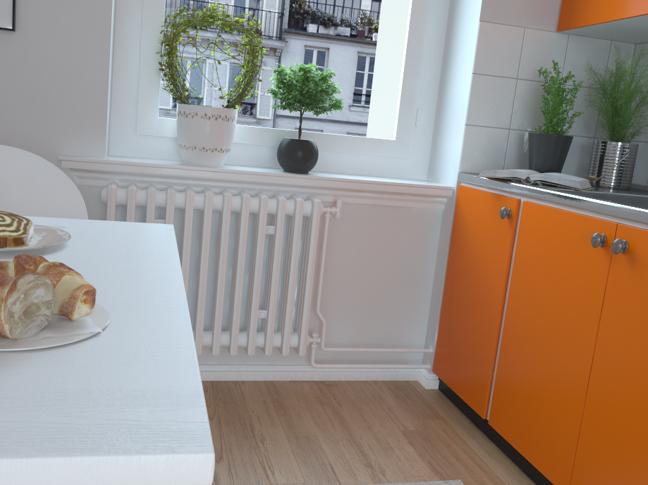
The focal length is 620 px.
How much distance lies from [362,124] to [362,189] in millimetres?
332

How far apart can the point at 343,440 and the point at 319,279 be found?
1.93 feet

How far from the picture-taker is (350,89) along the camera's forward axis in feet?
8.07

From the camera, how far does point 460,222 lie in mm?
2345

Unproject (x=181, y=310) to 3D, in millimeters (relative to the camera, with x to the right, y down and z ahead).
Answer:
(-155, 73, 674)

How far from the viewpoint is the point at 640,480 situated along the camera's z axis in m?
1.48

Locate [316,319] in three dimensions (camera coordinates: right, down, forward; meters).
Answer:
(-0.03, 0.30, 2.44)

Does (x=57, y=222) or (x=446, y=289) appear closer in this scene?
(x=57, y=222)

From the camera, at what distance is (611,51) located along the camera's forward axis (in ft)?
7.99

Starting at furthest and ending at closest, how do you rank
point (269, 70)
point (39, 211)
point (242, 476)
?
point (269, 70)
point (242, 476)
point (39, 211)

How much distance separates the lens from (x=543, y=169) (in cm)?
224

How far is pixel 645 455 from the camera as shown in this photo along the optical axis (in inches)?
57.8

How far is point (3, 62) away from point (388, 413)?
69.4 inches

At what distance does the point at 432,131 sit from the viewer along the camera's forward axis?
2.60m

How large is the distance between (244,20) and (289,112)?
1.32 ft

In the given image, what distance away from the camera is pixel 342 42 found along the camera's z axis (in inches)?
95.0

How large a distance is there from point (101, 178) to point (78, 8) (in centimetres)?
56

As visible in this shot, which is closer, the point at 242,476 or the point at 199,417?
the point at 199,417

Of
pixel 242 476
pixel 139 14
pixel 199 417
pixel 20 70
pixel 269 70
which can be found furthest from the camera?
pixel 269 70

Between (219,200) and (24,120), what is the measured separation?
0.70m

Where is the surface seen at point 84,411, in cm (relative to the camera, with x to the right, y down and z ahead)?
(-17, 12, 43)

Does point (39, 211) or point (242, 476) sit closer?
point (39, 211)

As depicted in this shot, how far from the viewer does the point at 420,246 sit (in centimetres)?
249
